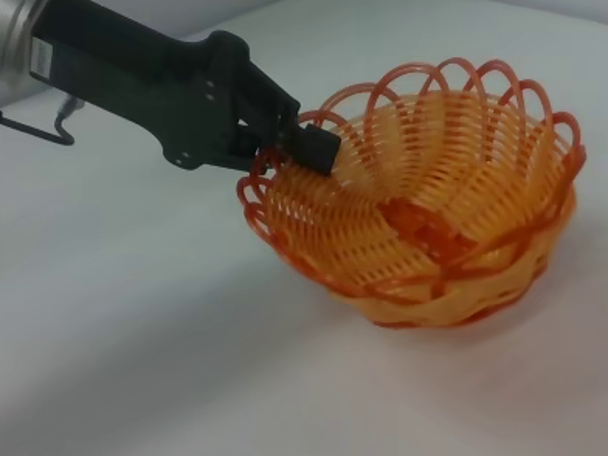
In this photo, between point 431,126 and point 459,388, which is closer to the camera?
point 459,388

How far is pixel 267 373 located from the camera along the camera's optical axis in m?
0.391

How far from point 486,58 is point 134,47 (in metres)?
0.331

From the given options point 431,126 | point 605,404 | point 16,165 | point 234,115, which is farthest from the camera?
point 16,165

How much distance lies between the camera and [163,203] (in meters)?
0.555

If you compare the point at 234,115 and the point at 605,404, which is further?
the point at 234,115

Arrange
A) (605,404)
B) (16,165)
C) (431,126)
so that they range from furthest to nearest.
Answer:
(16,165), (431,126), (605,404)

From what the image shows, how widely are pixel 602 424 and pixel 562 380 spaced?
0.026 m

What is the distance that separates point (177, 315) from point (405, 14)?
39.9 centimetres

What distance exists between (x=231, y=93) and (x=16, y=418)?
0.548 feet

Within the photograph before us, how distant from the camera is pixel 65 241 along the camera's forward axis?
1.790 feet

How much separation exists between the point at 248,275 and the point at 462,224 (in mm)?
109

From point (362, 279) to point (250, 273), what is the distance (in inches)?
2.92

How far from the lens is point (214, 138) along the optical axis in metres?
0.393

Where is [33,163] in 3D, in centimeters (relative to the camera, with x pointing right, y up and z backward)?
(-19.1, 4.6, -66.6)

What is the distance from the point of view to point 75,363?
0.432 m

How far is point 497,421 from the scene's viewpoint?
336mm

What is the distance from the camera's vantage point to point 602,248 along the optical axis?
16.05 inches

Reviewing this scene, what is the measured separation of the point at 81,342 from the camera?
44.8 centimetres

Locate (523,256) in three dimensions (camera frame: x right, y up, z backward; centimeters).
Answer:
(8.2, -1.1, -35.1)

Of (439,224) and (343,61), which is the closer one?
(439,224)

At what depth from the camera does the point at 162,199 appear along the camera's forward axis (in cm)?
56.3

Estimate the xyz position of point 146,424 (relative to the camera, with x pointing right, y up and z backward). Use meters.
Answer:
(-0.063, -0.079, -0.383)
